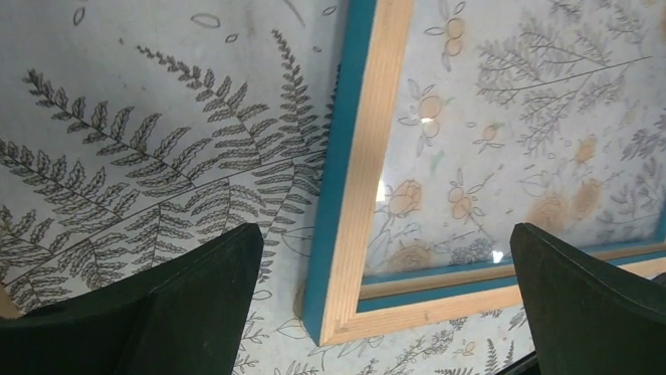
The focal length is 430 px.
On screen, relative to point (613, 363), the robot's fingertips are higher.
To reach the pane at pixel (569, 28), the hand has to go right.
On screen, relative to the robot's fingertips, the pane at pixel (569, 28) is higher.
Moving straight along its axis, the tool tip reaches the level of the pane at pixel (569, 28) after 12.9 centimeters.
